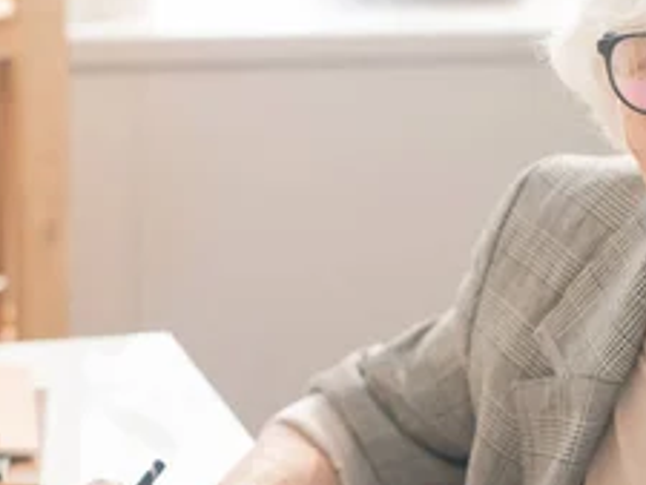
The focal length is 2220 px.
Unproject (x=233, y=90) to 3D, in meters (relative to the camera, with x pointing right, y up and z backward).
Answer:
(-0.11, 0.18, -2.71)

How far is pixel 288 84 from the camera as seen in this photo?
271 cm

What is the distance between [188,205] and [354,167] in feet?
0.70

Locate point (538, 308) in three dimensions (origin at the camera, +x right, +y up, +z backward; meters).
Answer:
(0.17, -0.05, -1.71)

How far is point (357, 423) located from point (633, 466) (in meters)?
0.25

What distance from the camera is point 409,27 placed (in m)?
2.72

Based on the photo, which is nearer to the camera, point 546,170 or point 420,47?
point 546,170

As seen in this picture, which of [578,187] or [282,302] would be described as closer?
[578,187]

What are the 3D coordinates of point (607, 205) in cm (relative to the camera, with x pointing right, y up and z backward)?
(22, 3, -173)

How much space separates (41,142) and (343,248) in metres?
0.52

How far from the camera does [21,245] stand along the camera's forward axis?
243cm

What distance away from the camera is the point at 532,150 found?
2819mm

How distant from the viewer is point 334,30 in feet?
8.84

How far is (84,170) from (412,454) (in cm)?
102

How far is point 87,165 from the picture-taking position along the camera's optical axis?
2.68m

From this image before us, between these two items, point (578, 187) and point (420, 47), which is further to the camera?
point (420, 47)

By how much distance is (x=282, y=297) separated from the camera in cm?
281

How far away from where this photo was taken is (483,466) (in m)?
1.70

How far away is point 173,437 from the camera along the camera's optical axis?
1.76 meters

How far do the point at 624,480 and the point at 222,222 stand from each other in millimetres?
1218

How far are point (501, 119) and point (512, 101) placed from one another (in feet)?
0.08
